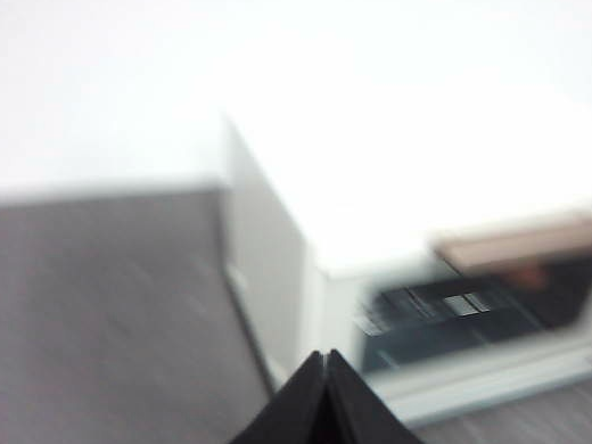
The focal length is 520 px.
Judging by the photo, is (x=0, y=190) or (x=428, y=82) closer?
(x=0, y=190)

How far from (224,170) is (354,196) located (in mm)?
466

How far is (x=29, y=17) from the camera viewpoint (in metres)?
0.614

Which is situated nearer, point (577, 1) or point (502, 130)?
point (502, 130)

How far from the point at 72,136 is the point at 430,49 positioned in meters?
0.501

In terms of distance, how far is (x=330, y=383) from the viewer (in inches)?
3.96

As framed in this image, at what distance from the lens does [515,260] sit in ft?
1.024

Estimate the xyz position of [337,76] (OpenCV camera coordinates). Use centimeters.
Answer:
(5.9, -20.4, 73.3)

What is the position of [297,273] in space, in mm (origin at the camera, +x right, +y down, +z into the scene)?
(1, 32, 315)

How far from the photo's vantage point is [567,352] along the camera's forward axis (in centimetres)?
44.6

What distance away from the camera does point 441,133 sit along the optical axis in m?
0.440

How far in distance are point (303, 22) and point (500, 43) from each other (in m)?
0.299

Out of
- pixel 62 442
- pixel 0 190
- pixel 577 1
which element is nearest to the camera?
pixel 62 442

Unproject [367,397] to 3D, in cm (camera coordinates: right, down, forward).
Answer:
(1.3, 3.2, 9.2)

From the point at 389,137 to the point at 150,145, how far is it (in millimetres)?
406

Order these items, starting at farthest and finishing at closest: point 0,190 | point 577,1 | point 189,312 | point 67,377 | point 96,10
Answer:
point 577,1 → point 0,190 → point 96,10 → point 189,312 → point 67,377

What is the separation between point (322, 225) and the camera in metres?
0.296

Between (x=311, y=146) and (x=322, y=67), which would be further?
(x=322, y=67)

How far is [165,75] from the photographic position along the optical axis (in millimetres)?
682

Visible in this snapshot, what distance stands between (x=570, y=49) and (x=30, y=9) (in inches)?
29.28

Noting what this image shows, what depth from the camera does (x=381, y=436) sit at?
0.078 metres

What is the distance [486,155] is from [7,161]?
58.6cm

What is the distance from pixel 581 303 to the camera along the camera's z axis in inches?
16.41
